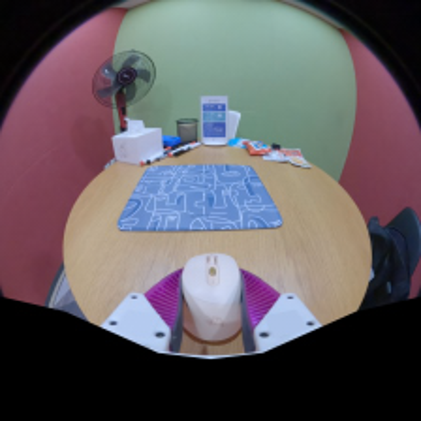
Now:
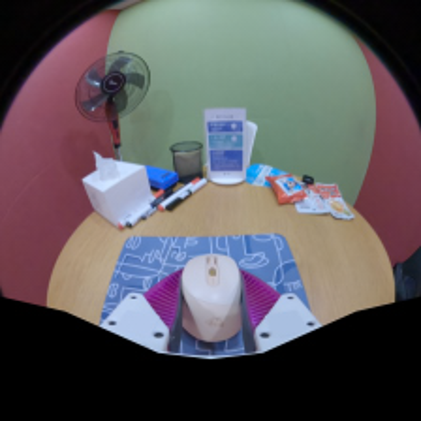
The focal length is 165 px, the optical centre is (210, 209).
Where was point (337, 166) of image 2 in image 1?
[316, 152]
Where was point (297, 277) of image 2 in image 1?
[260, 182]
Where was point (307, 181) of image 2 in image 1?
[275, 146]
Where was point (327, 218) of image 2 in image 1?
[287, 165]
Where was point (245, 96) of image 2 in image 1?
[233, 91]
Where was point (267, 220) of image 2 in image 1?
[241, 161]
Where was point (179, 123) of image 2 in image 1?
[176, 113]
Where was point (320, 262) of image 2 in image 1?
[278, 180]
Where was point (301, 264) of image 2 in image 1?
[263, 179]
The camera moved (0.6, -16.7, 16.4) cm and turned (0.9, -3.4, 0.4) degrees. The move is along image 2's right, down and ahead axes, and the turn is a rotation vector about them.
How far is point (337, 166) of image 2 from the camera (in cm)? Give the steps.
Same point in image 1: (316, 152)
Lens distortion: too large to triangulate
Depth by eye: about 104.3 cm
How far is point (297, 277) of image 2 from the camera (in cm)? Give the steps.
Same point in image 1: (260, 182)
Lens distortion: too large to triangulate
Depth by eye: about 21.7 cm
